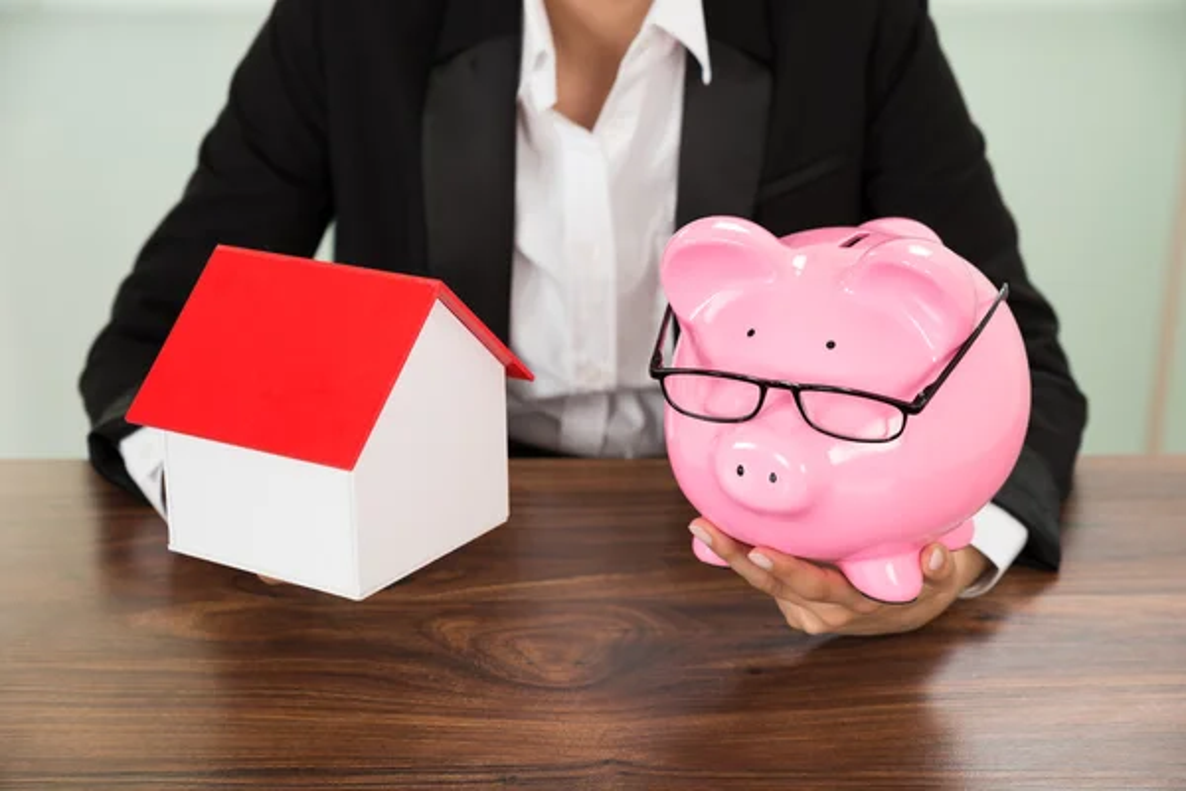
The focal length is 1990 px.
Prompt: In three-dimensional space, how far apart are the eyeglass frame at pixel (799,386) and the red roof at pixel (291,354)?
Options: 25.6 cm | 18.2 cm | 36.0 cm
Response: 25.6 cm

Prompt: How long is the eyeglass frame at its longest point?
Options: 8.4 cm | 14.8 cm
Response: 14.8 cm

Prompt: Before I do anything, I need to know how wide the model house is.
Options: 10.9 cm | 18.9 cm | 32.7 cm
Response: 18.9 cm

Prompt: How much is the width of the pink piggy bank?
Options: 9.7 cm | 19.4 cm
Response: 19.4 cm

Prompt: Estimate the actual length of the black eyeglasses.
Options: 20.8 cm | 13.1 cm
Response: 13.1 cm

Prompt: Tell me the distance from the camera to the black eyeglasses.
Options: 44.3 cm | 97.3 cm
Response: 97.3 cm

